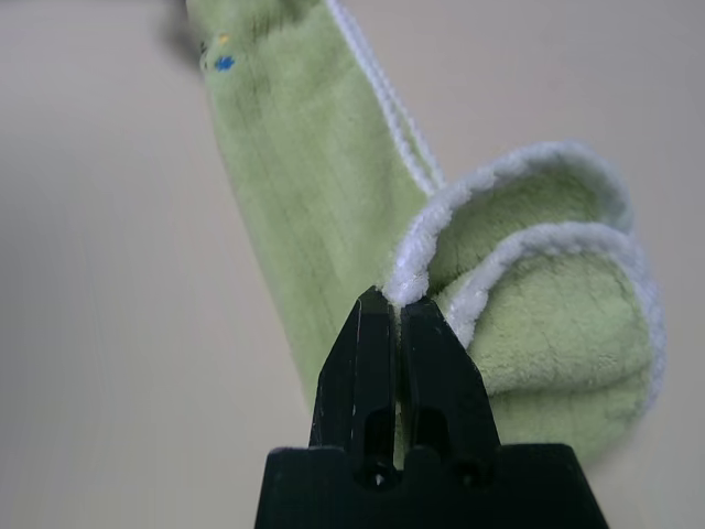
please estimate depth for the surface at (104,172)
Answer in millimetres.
About 247 millimetres.
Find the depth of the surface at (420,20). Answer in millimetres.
Approximately 354 millimetres.
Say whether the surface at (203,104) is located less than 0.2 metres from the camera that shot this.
No
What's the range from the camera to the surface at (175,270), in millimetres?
224 millimetres from the camera.
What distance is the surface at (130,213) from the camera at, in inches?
It's about 9.3 inches away.
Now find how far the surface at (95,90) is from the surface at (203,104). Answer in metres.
It comes to 0.069 metres.
